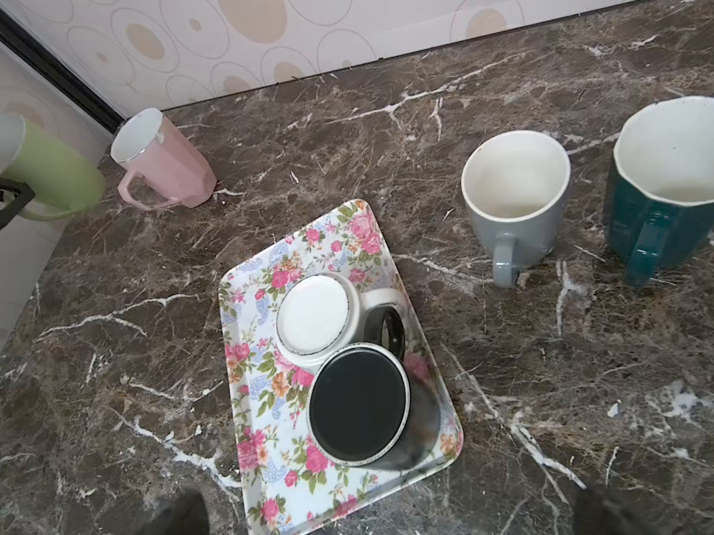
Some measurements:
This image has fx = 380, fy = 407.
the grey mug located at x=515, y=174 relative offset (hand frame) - Right: 10 cm, then up: 3 cm, then forward: 26 cm.
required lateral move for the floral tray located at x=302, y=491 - Left.
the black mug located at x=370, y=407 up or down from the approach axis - Down.
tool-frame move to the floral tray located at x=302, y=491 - Left: 8 cm, then down: 22 cm, then forward: 17 cm.
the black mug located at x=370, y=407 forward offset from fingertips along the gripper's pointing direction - 14 cm.
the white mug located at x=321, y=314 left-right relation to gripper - Left.
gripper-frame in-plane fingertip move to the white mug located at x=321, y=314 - Left: 6 cm, then down: 7 cm.
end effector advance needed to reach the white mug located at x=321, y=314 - 22 cm.
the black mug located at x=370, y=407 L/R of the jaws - Left.
